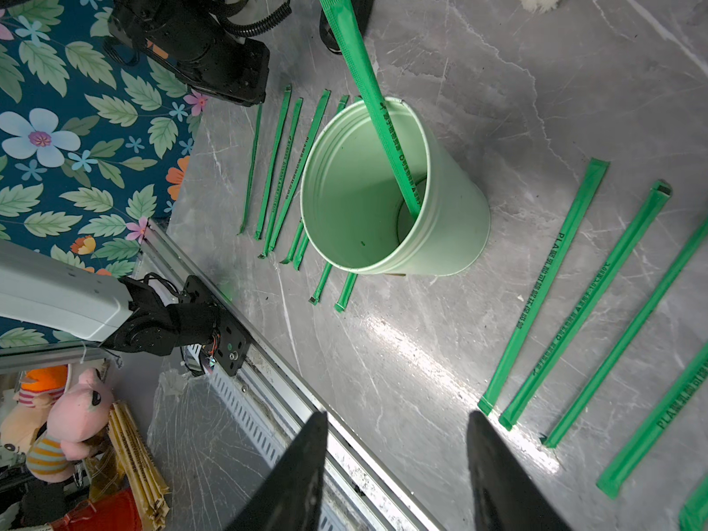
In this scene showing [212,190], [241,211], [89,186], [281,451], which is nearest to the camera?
[281,451]

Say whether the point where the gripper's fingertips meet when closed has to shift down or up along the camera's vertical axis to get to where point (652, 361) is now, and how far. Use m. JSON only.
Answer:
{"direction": "down", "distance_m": 0.021}

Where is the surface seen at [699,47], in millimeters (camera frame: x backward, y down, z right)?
(-197, -158, 268)

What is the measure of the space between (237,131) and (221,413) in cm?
44.8

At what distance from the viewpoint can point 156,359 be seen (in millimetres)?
655

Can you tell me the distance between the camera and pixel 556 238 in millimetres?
250

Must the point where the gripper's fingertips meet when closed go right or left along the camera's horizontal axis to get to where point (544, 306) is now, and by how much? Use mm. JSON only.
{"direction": "right", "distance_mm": 161}

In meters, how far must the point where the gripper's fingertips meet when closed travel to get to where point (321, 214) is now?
0.166

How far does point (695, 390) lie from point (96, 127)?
2.875ft

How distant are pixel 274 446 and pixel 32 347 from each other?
0.604 m

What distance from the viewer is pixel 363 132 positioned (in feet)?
0.718

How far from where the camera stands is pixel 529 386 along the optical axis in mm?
257

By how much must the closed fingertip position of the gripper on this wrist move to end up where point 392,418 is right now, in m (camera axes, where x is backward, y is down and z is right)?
(-0.243, 0.113, 0.034)

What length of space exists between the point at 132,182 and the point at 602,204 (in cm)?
80.5

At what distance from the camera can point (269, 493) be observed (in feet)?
0.219

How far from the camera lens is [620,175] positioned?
0.734 feet

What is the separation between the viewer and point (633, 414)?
21.3cm

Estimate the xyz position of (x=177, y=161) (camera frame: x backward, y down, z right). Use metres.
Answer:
(-0.702, -0.215, -0.383)

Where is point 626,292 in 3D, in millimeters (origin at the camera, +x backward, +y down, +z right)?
(-219, 21, 221)

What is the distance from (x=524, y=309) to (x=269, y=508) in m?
0.266

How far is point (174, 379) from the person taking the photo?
24.10 inches

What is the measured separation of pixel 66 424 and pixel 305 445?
0.863 m

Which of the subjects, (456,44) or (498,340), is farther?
(456,44)

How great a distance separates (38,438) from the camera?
708 millimetres

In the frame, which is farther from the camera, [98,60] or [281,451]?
[98,60]

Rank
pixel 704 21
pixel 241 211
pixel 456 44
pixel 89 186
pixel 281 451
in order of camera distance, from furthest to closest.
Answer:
pixel 89 186
pixel 241 211
pixel 281 451
pixel 456 44
pixel 704 21

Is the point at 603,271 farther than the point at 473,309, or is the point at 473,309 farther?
the point at 473,309
